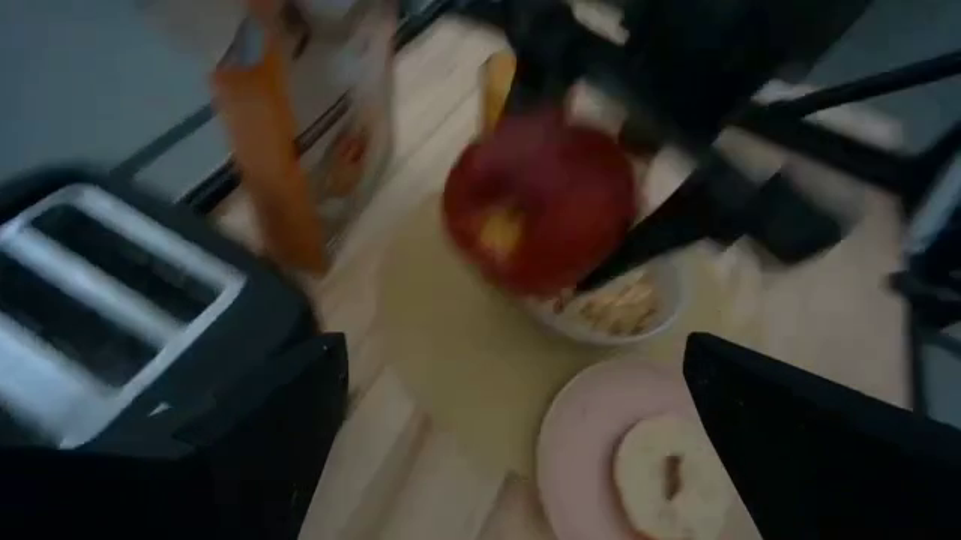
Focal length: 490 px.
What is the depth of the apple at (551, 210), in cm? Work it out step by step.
True size ≈ 8.2 cm
Edges: (480, 139), (601, 260)
Size in the image = √((601 − 480)² + (260 − 139)²) = 171 px
Depth = focal length × true size / size in the image = 490 × 8.2 / 171 = 23.5 cm
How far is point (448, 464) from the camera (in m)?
0.40
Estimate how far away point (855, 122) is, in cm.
75.4
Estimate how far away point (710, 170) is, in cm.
20.1
